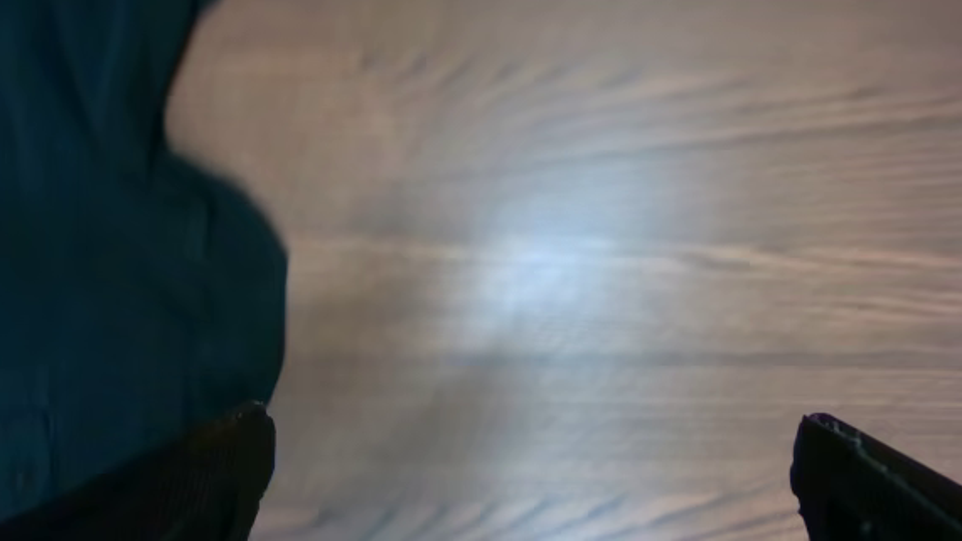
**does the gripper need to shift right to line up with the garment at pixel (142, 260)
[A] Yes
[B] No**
[B]

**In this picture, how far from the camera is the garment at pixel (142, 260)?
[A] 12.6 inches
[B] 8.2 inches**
[A]

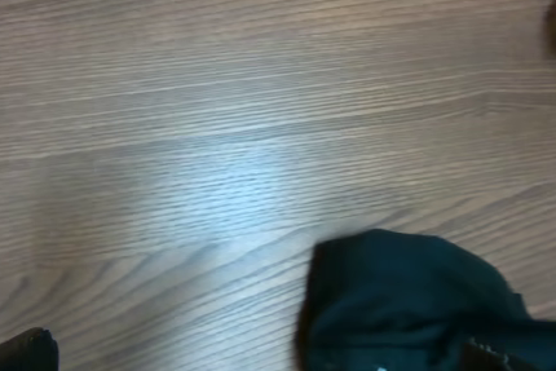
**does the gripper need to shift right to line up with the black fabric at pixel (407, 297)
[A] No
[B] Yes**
[B]

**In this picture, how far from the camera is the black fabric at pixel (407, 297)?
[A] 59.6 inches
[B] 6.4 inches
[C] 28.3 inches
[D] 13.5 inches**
[D]

